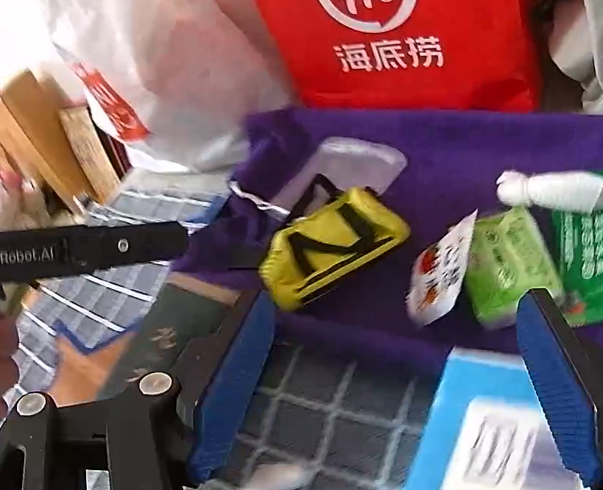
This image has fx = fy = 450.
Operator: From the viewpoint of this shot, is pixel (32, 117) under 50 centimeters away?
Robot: nope
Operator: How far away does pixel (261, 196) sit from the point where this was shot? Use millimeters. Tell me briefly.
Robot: In this image, the depth of pixel (261, 196) is roughly 403 millimeters.
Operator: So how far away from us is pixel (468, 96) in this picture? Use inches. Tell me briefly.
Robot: The camera sees pixel (468, 96) at a depth of 13.1 inches.
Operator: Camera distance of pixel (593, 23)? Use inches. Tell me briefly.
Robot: Measured from the camera, pixel (593, 23) is 9.7 inches away.
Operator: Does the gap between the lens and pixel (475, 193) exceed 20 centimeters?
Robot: yep
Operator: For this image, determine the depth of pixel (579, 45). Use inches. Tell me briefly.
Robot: From the viewpoint of this photo, pixel (579, 45) is 10.7 inches away.
